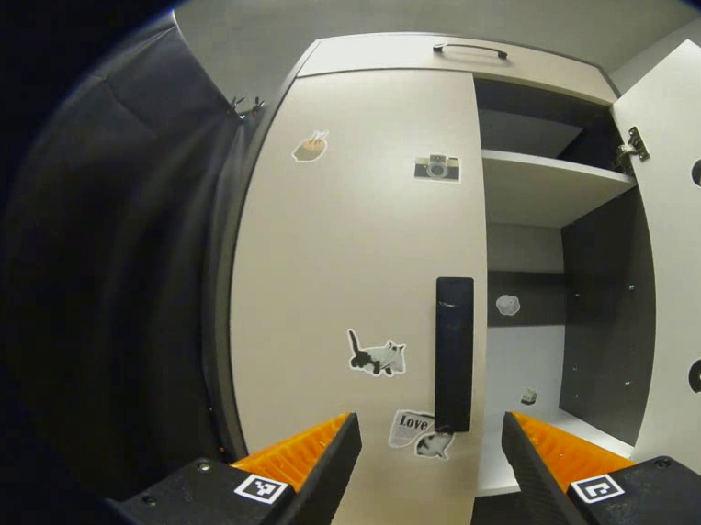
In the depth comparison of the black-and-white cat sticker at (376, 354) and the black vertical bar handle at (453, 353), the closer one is the black vertical bar handle.
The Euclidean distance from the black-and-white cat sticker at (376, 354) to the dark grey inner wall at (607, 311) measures 37.5cm.
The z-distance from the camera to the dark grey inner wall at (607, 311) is 31.6cm.
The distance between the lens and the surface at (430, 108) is 29.7cm.
